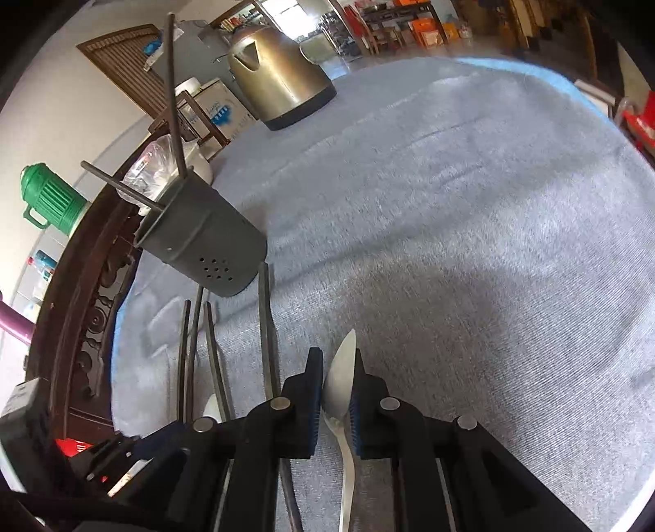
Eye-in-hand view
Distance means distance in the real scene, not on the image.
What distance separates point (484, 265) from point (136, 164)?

51.2 centimetres.

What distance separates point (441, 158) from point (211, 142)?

157.2 centimetres.

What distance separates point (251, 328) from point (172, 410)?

13.5 centimetres.

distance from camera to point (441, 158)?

17.3 centimetres.

